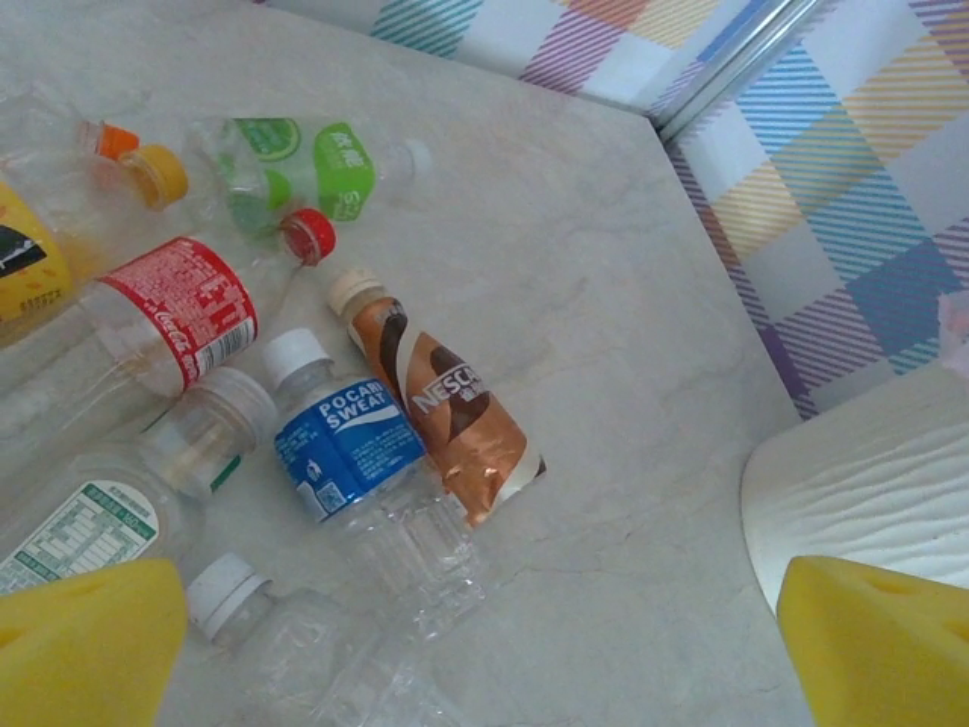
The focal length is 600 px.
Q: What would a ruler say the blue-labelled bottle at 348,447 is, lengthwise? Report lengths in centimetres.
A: ~17.2 centimetres
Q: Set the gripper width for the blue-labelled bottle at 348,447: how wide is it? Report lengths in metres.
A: ~0.058 metres
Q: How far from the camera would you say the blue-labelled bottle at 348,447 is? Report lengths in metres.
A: ~0.267 metres
